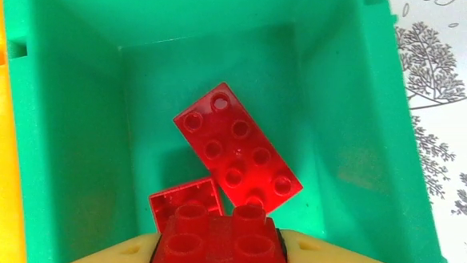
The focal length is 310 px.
<question>If the green container at (x=68, y=97) were pushed a little toward the left edge of the frame, would it get farther from the centre?
Options: no | yes</question>
<answer>yes</answer>
<question>If the image were rotated by four quarter turns, would the green container at (x=68, y=97) sit on the left or right?
Options: right | left</question>
<answer>left</answer>
